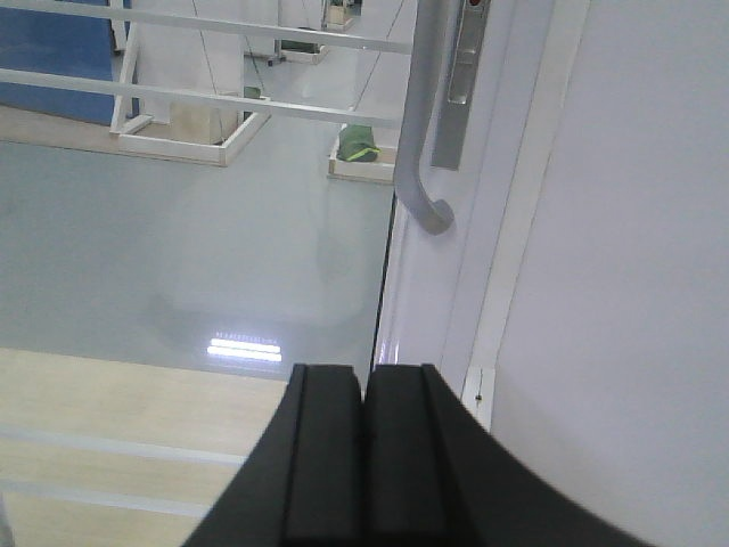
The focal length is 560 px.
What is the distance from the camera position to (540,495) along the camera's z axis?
76mm

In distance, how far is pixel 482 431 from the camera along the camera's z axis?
9.3 centimetres

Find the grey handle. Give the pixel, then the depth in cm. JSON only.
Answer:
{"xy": [411, 115], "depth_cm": 46.6}

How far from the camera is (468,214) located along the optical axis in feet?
1.778

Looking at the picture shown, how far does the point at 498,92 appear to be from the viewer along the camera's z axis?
0.493m

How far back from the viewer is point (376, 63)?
0.475 m

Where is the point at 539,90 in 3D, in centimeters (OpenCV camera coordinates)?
(15.6, -14.3, 49.4)

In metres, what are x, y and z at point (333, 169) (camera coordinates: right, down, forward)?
(-0.027, -0.081, 0.540)

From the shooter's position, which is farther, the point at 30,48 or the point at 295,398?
the point at 30,48

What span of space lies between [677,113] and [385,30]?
269mm

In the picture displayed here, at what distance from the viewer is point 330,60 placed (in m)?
0.488

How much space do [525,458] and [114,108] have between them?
0.598 meters

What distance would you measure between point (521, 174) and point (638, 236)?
0.459ft

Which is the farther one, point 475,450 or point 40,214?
point 40,214

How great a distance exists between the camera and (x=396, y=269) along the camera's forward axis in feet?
1.874

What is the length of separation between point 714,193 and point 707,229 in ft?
0.125

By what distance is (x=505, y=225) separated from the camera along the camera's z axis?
0.553m

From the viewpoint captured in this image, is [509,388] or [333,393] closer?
[333,393]
